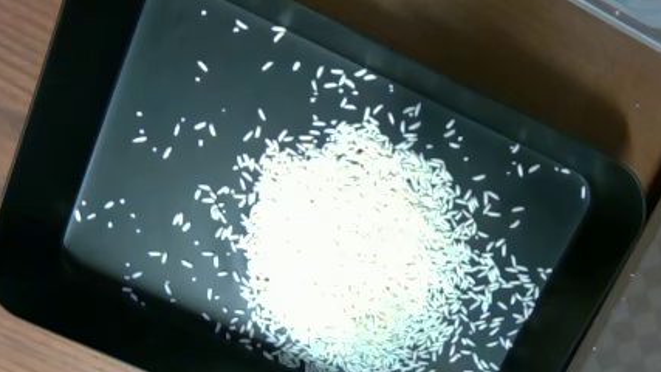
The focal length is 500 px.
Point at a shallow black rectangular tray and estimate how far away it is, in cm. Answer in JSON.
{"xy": [47, 292], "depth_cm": 25.8}
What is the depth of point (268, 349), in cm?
28.2
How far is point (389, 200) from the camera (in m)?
0.262
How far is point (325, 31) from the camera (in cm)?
23.4
